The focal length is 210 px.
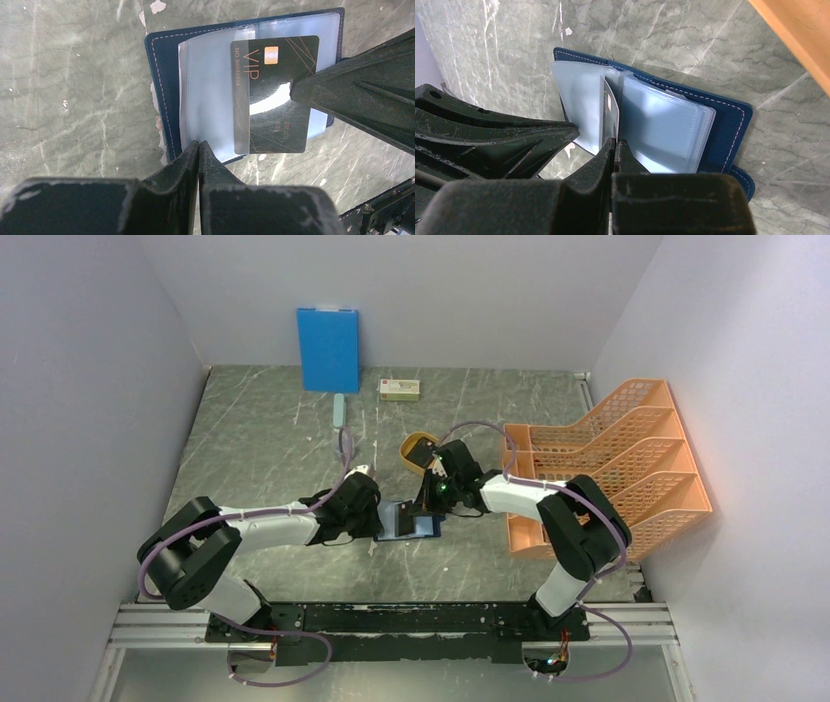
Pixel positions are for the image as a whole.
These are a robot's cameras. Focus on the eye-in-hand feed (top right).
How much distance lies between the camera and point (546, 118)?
0.26 m

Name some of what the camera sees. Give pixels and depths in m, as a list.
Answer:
- navy card holder (728, 122): 0.116 m

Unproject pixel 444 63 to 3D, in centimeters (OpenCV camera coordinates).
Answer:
(-40.7, -12.0, 47.1)

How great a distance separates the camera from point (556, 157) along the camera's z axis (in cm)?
28.5

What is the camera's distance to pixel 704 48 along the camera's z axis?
113 millimetres

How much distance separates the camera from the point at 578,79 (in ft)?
0.58

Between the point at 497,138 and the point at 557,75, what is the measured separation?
71mm

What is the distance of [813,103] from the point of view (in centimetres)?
9.3

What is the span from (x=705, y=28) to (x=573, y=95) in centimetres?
12.1

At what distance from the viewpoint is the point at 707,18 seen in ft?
0.35

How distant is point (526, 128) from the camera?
18.1 cm

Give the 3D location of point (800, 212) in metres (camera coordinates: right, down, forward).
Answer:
(0.094, 0.052, 0.114)

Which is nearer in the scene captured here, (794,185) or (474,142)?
(794,185)

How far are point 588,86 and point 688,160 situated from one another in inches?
3.77

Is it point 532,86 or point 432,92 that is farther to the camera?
point 532,86

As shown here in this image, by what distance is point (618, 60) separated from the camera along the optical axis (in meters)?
0.15

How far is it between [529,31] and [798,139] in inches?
9.07
